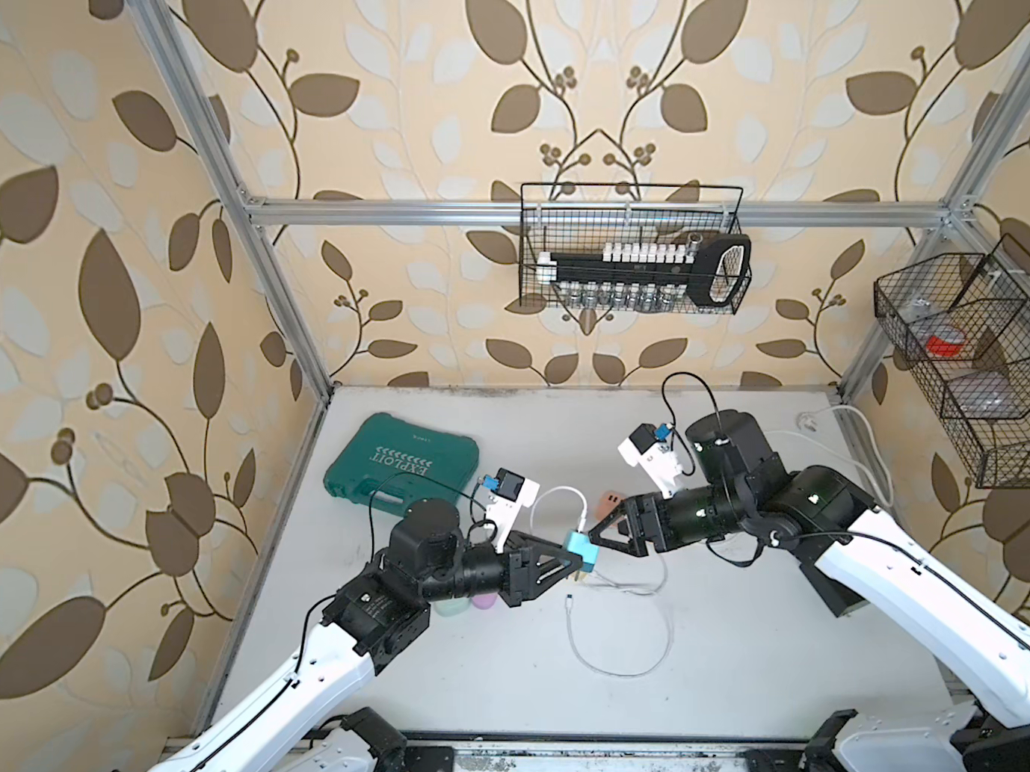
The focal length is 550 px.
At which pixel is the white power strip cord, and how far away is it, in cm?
(806, 421), 113.1 cm
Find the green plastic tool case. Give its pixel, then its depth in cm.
(388, 464), 104.0 cm
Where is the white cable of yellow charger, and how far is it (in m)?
(666, 604), 0.916 m
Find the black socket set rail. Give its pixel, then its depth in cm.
(582, 281), 86.9 cm
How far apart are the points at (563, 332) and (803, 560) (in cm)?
75.7
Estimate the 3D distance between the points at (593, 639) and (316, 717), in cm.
48.3
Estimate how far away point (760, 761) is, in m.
0.757
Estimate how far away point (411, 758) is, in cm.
76.1
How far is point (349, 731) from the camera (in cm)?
65.2
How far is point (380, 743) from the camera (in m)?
0.651
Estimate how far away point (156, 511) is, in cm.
76.4
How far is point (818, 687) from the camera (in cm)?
85.4
